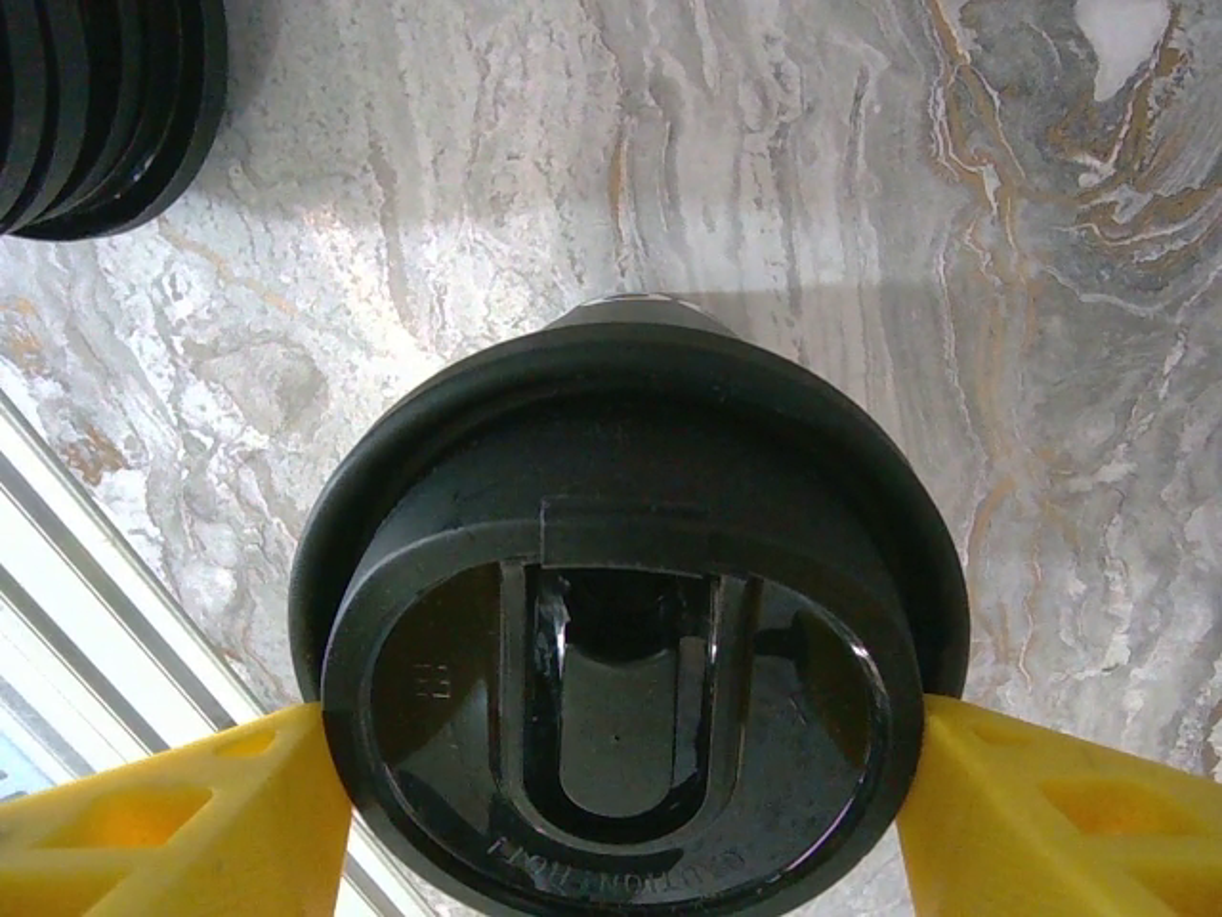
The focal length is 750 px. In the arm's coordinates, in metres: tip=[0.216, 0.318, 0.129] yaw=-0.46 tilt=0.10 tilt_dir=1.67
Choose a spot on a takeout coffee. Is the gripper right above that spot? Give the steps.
Takeout coffee: pixel (611, 631)
Going straight down, the gripper lands at: (622, 741)
Offset right in the image ≈ 0.000 m
Offset up in the image ≈ 0.021 m
Image right, in the arm's axes = (cos(yaw), sin(yaw)) = (cos(-0.46), sin(-0.46)) = (0.896, -0.444)
Image up, in the arm's axes = (-sin(yaw), cos(yaw)) = (0.444, 0.896)
Move = offset right · image right + offset up · image up = 0.000 · (0.896, -0.444) + 0.021 · (0.444, 0.896) = (0.009, 0.019) m
Target = tip + move = (0.216, 0.318) + (0.009, 0.019) = (0.225, 0.337) m
Length of the move = √(0.009² + 0.019²) = 0.021 m
Lined up (within 0.02 m)? 0.021 ≥ 0.02, so no
